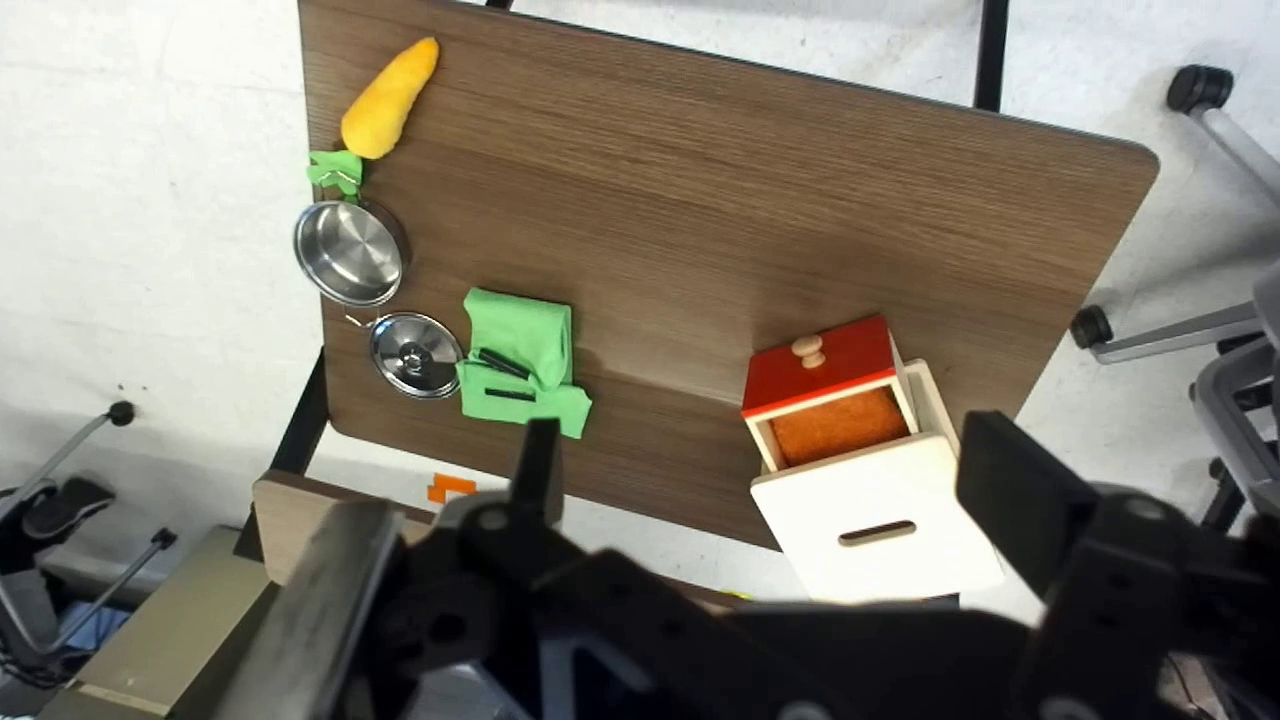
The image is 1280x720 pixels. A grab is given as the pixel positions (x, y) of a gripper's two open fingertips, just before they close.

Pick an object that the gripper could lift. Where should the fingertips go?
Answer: [[355, 81], [417, 123]]

